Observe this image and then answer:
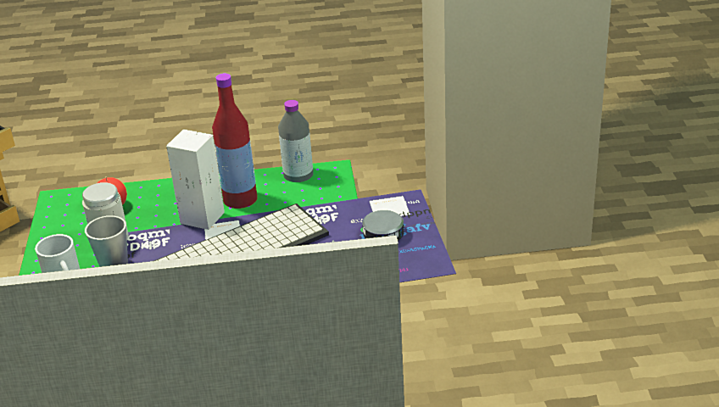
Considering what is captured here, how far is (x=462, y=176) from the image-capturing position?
10.835 feet

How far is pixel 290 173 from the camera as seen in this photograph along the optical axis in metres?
2.405

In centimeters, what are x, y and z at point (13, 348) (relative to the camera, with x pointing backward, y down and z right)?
(-164.1, 22.1, -52.6)

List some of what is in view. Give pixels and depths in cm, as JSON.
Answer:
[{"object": "bottle", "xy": [295, 144], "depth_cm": 235.9}, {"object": "cup", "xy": [108, 240], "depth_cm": 211.3}]

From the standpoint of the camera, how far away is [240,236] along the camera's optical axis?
87.61 inches

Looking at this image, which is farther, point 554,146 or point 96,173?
point 96,173

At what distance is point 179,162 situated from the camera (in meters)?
2.204

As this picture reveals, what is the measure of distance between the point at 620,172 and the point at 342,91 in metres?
1.227

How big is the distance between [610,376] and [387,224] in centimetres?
112.1

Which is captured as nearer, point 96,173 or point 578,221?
point 578,221

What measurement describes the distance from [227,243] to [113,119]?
232.2 cm

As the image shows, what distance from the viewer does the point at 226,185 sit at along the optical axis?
231.3 centimetres

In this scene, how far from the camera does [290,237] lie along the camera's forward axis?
221.0cm

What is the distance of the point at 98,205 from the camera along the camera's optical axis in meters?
2.172

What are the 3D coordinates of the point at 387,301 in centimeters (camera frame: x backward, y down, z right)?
(-166.7, 15.1, 4.4)

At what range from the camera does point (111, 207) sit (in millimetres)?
2183

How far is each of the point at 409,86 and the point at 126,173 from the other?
4.003 feet
